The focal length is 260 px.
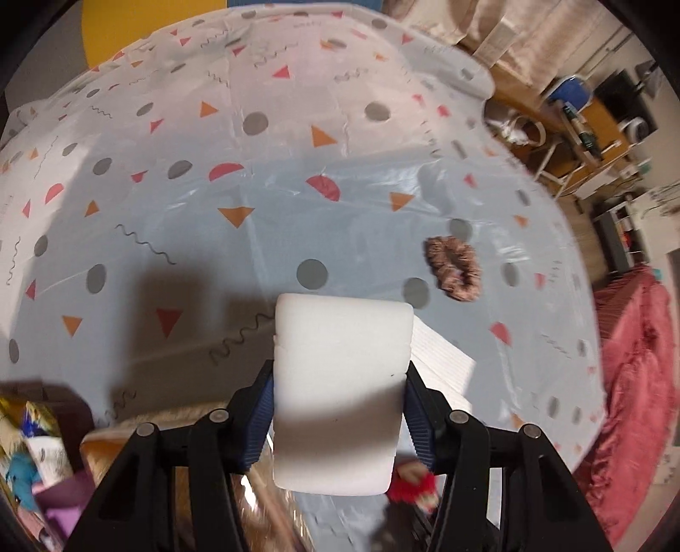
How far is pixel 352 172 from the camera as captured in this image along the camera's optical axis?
10.29 inches

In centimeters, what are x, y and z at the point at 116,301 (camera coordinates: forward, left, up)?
(18.8, 21.8, -0.4)

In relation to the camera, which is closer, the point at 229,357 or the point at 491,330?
the point at 229,357

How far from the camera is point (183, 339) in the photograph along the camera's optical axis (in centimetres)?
19.9

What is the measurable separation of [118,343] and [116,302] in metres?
0.041

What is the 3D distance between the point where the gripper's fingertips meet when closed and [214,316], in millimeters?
135

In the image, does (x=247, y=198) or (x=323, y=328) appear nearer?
(x=323, y=328)

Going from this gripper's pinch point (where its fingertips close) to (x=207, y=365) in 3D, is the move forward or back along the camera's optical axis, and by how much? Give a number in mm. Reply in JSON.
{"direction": "forward", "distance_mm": 69}

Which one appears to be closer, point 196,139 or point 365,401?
point 365,401

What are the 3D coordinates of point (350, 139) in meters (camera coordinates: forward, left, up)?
(0.257, -0.015, 0.178)

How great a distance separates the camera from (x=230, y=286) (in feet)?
0.716

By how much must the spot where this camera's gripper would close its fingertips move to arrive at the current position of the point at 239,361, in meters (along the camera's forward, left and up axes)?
(0.076, 0.084, -0.021)

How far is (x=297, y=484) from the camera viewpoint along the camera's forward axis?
0.095 meters

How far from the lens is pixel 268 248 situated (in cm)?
23.2

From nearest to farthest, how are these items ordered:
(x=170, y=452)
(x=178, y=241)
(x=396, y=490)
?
(x=170, y=452)
(x=396, y=490)
(x=178, y=241)

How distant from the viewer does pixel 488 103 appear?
1.813 ft

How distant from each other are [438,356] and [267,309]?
0.172 meters

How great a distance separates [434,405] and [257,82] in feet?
1.266

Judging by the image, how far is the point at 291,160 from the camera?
25.3 cm

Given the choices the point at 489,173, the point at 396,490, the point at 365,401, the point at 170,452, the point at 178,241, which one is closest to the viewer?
the point at 170,452

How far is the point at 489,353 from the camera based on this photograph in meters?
0.260

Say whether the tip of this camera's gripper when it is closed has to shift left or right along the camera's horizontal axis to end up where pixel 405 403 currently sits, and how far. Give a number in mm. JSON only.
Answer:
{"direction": "right", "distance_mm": 28}

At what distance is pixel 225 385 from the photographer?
19.9 centimetres

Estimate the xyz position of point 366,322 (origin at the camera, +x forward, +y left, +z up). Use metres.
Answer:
(0.100, -0.011, -0.010)

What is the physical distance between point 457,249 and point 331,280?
0.462 ft

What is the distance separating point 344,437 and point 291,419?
2.4 cm

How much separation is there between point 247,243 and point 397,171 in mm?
182
